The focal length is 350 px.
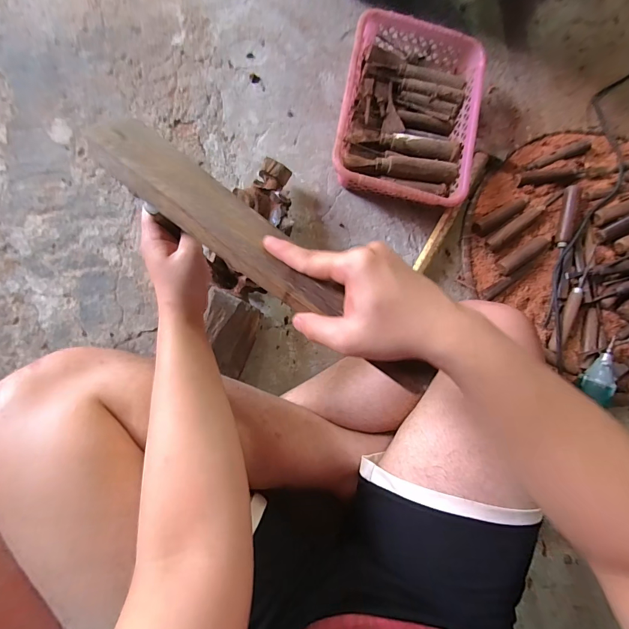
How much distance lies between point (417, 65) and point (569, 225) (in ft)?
1.28

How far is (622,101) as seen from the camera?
0.66 meters

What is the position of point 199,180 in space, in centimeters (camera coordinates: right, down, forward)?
(-9.9, -11.5, 29.8)

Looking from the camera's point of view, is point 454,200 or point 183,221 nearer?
point 183,221

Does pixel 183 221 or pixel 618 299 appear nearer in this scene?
pixel 183 221

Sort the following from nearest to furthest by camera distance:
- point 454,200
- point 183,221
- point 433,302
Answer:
point 433,302, point 183,221, point 454,200

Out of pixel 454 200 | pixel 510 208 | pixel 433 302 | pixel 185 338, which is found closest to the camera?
pixel 433 302

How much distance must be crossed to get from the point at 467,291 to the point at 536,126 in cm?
34.5

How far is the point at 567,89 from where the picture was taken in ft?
2.13

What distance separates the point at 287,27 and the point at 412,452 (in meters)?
0.73

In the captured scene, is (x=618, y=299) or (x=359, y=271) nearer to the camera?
(x=359, y=271)

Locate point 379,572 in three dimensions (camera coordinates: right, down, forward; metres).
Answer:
(0.070, 0.277, 0.371)

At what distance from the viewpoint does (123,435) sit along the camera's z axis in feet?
1.06

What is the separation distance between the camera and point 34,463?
0.947ft

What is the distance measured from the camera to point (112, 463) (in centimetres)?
31.0

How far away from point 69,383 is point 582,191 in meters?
0.81

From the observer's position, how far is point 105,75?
23.72 inches

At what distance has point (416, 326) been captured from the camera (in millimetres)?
231

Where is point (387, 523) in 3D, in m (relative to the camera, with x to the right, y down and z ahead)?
(0.083, 0.237, 0.391)

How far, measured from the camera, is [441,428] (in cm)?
40.2

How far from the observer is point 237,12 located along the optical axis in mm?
620

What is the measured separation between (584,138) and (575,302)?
12.03 inches

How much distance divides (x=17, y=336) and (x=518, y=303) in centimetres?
85.7
